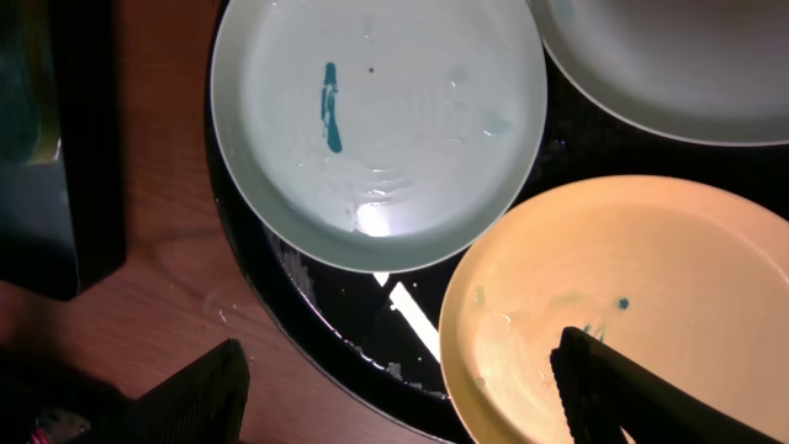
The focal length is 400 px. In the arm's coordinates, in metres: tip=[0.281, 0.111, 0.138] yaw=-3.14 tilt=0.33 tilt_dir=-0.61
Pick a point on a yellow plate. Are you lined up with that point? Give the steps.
Yellow plate: at (639, 258)
Spot straight below the gripper: (459, 227)
Error right in the picture ≈ 0.092 m
Error up in the picture ≈ -0.011 m
Picture right, in the arm's axes = (cos(yaw), sin(yaw)) = (cos(-3.14), sin(-3.14)) = (-1.000, -0.002)
Picture up, in the arm's axes = (-sin(yaw), cos(yaw)) = (0.002, -1.000)
Move = error right * picture right + error up * picture up = 0.092 * (-1.000, -0.002) + (-0.011) * (0.002, -1.000) = (-0.092, 0.011) m
Target = tip + move = (0.281, 0.111) + (-0.092, 0.011) = (0.189, 0.122) m
Distance to move = sqrt((-0.092)^2 + 0.011^2) = 0.093 m
Lined up (within 0.02 m)? 0.093 >= 0.02, so no
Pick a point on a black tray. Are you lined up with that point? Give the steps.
Black tray: at (327, 304)
Spot straight below the gripper: (459, 227)
Error right in the picture ≈ -0.088 m
Error up in the picture ≈ -0.064 m
Picture right, in the arm's axes = (cos(yaw), sin(yaw)) = (cos(-3.14), sin(-3.14)) = (-1.000, -0.002)
Picture up, in the arm's axes = (-sin(yaw), cos(yaw)) = (0.002, -1.000)
Move = error right * picture right + error up * picture up = -0.088 * (-1.000, -0.002) + (-0.064) * (0.002, -1.000) = (0.088, 0.064) m
Target = tip + move = (0.281, 0.111) + (0.088, 0.064) = (0.369, 0.175) m
Distance to move = sqrt(0.088^2 + 0.064^2) = 0.109 m
Lined up (within 0.02 m)? 0.109 >= 0.02, so no
